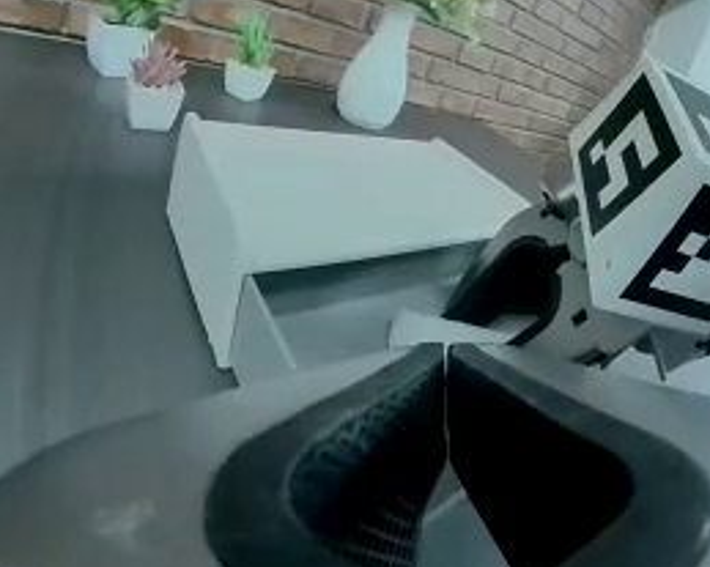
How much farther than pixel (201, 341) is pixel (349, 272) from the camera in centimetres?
4.4cm
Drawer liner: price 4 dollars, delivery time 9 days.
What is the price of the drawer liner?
The drawer liner costs 4 dollars.
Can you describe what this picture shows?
A gripper's view of a white box-like unit with an open drawer on a dark surface, with a second gripper at the drawer and potted plants and a vase by a brick wall.
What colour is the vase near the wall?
White
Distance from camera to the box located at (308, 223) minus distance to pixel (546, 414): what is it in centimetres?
14.0cm
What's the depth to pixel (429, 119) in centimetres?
74.8cm
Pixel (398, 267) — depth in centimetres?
29.5cm
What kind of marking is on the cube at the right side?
Black and white square marker patterns
